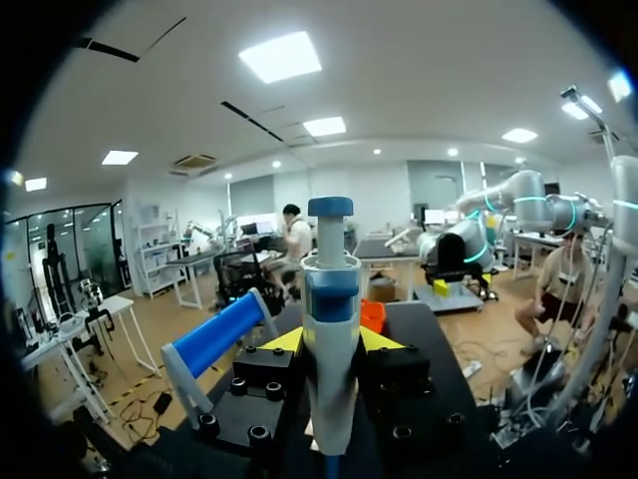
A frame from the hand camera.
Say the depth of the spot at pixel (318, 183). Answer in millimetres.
5451mm
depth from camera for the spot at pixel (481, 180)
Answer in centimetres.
465.9cm
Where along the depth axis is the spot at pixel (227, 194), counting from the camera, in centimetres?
626.0cm
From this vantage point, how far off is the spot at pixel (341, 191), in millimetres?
5368mm
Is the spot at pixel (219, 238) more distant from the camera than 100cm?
yes
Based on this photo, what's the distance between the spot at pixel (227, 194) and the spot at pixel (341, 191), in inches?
148.6in
